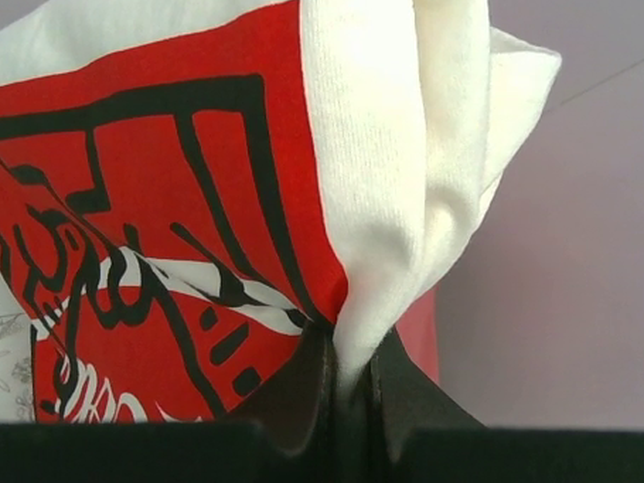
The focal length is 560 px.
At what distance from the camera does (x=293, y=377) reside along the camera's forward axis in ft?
0.319

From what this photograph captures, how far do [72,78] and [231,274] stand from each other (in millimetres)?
81

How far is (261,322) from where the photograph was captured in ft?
0.507

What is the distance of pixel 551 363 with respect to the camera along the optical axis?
0.417 meters

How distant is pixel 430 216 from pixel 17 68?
15.9 centimetres

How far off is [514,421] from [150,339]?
34.9 cm

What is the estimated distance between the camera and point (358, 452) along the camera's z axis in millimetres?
102

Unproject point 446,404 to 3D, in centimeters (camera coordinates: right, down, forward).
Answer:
(1.9, 2.5, 8.4)

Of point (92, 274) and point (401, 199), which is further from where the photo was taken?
point (92, 274)

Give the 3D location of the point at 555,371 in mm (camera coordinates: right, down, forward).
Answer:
(180, 100, 414)

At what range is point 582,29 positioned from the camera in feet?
1.116

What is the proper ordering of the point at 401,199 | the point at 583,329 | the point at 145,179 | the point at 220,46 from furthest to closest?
the point at 583,329 > the point at 145,179 > the point at 220,46 > the point at 401,199

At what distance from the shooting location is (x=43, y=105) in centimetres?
18.8

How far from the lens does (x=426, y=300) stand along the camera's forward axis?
0.469 meters

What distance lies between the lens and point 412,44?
0.108 m

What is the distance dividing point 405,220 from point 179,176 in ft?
0.225

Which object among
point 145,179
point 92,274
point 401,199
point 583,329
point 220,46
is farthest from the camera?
point 583,329

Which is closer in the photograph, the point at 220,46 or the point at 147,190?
the point at 220,46

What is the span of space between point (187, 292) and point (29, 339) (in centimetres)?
26.3

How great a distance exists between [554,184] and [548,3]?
157mm

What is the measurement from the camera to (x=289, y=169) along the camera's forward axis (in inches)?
4.54

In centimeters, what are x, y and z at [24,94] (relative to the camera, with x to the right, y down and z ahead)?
(-10.0, -5.0, 19.4)
